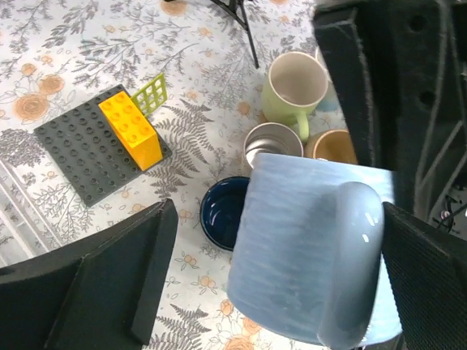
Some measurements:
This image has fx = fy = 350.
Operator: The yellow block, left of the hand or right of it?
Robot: left
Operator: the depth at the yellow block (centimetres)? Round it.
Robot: 38
